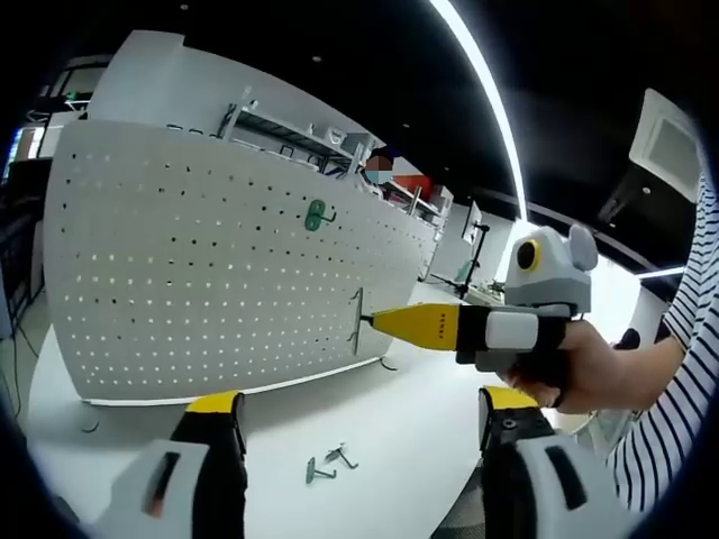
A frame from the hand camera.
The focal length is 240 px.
Prompt: Say whether point x=224, y=254 sits closer to the lens than the white worktop at x=383, y=434 does. Yes or no?
Response: Yes.

Prompt: Work out which of the white pegboard mounting plate at x=214, y=270 and point x=448, y=403 is closer to the camera. Reply in plain English.
Response: The white pegboard mounting plate at x=214, y=270 is the nearer one.

Prompt: What distance separates point x=397, y=246 from the camera in metres? Reply in plain English.
Response: 0.478 m or so.

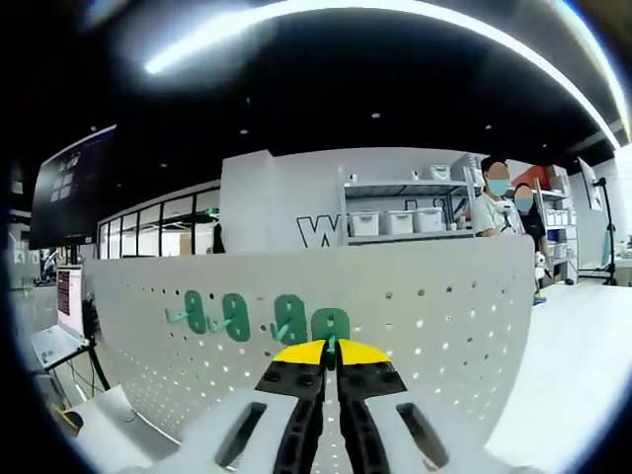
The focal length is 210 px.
Prompt: Say whether the green hook at x=329, y=324 sits closer to the lens than point x=201, y=195 does. Yes or no?
Response: Yes.

Prompt: Work out which of point x=176, y=267 and the board at x=444, y=316 is closer to the camera. Reply in plain English.
Response: The board at x=444, y=316 is the nearer one.

Prompt: What distance separates point x=260, y=328 from the camera in metres? Reply in plain English.
Response: 0.159 m or so.

